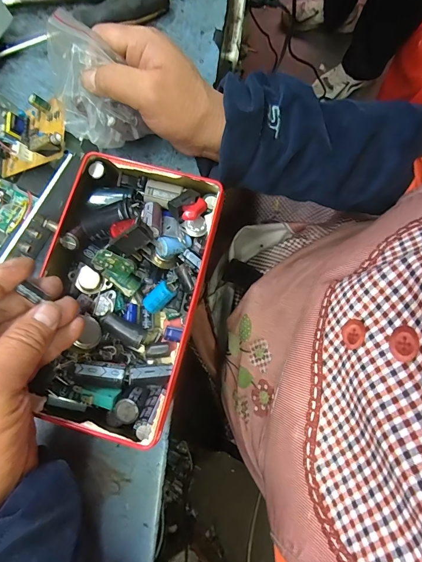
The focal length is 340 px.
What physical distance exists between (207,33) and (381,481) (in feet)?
1.410

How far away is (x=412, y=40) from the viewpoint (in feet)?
3.384

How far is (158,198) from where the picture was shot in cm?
28.5

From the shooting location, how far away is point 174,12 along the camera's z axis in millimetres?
374

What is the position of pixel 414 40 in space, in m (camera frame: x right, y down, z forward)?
(0.615, -0.733, 1.027)

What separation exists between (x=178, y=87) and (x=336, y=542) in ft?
1.002

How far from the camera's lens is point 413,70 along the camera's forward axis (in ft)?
3.353

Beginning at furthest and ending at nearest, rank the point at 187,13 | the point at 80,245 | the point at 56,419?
1. the point at 187,13
2. the point at 80,245
3. the point at 56,419

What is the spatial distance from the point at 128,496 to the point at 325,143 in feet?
1.137

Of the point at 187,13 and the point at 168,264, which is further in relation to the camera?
the point at 187,13

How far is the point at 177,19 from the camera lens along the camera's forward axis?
0.371 metres

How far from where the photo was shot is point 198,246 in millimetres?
279

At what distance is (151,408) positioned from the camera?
0.256 metres

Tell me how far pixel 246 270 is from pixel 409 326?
26.8 cm

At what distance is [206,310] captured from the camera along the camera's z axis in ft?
1.562

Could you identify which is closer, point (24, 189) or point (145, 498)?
point (145, 498)

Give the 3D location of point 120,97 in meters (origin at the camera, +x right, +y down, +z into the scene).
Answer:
(-0.073, -0.147, 0.261)

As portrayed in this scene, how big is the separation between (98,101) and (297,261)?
0.244m

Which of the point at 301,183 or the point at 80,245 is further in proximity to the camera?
the point at 301,183

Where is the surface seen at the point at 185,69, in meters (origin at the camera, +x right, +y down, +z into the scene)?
(-0.021, -0.171, 0.265)

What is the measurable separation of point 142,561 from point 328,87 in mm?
1415

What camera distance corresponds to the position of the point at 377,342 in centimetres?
18.5

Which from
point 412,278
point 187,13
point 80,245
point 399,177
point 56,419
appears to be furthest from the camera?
point 187,13
